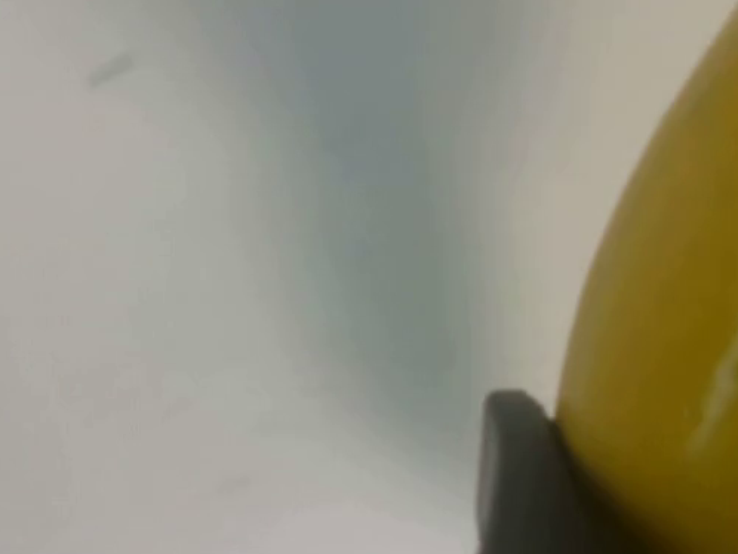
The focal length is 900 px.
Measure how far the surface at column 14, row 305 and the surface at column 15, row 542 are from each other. 5.9 centimetres
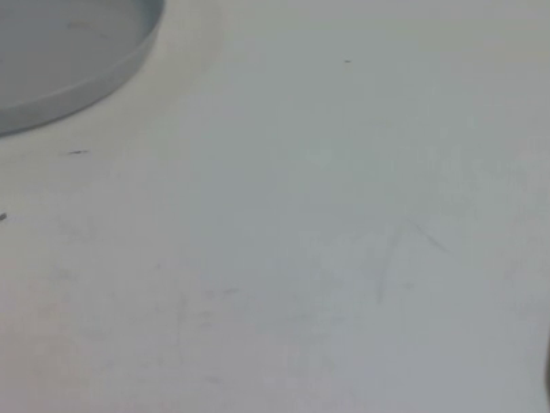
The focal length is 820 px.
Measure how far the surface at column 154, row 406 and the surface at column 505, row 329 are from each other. 13.0 centimetres
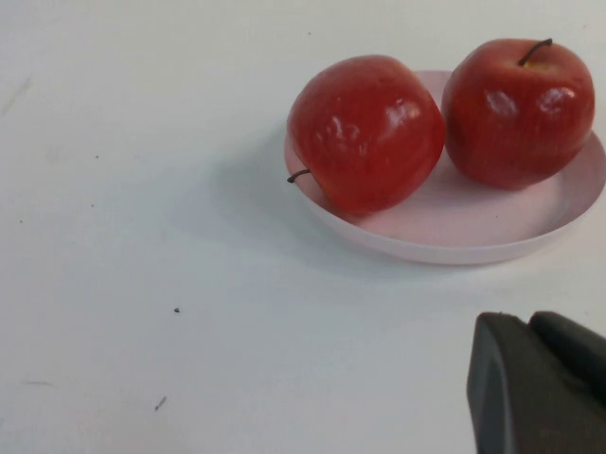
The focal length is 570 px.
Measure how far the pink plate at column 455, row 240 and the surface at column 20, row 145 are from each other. 30.9 centimetres
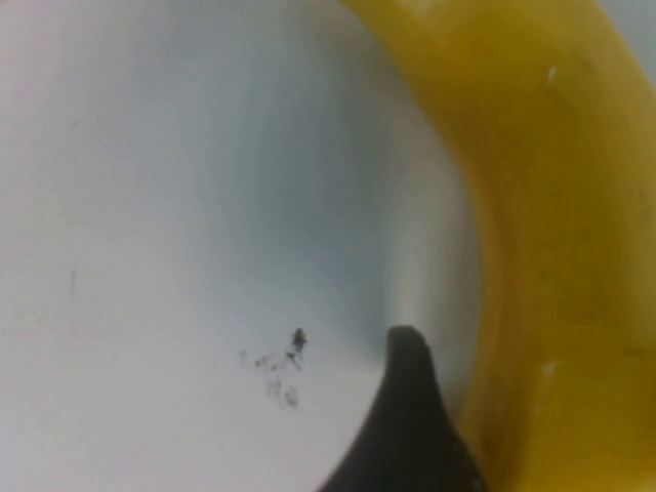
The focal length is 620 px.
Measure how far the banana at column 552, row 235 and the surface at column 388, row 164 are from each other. 4.1 centimetres
